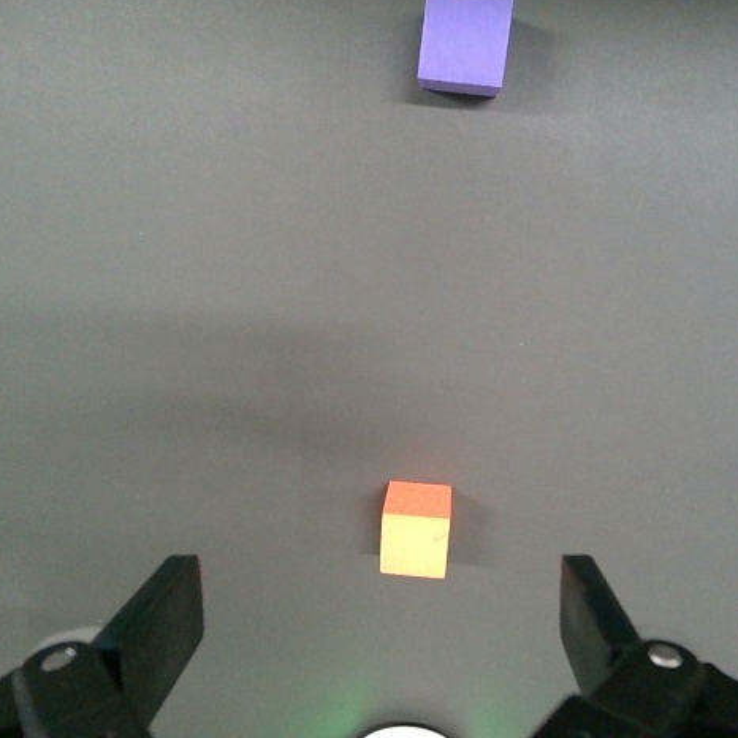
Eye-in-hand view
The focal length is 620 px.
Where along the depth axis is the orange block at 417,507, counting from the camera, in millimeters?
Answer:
Roughly 557mm from the viewpoint.
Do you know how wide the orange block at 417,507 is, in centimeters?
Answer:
Looks like 5.9cm.
